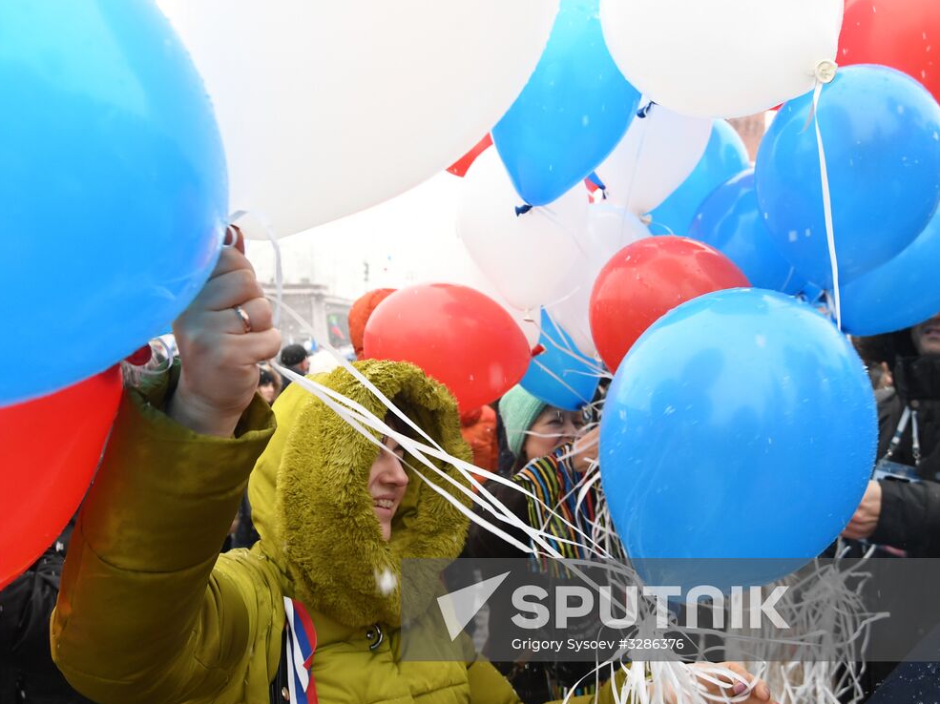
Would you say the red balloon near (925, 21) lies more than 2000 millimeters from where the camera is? No
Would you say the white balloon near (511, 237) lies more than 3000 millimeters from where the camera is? No
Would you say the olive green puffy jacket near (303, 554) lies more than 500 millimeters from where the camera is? Yes
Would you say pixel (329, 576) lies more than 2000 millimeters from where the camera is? No
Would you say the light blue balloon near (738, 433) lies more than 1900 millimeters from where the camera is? No
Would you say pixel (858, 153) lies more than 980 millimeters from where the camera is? Yes
